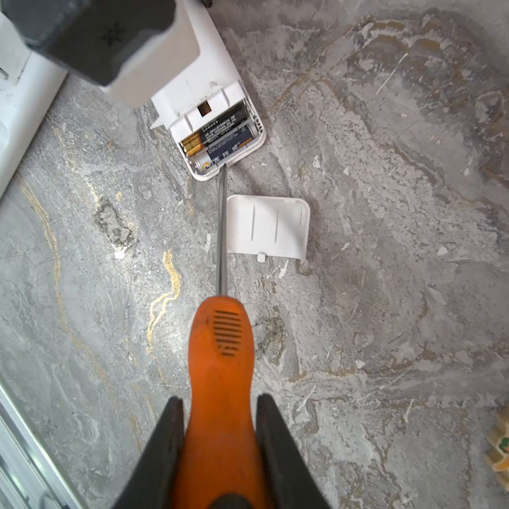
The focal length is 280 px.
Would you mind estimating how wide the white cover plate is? 0.035 m
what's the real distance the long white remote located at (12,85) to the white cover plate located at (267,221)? 0.182 m
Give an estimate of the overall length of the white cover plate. 0.054 m
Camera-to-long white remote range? 0.182 m
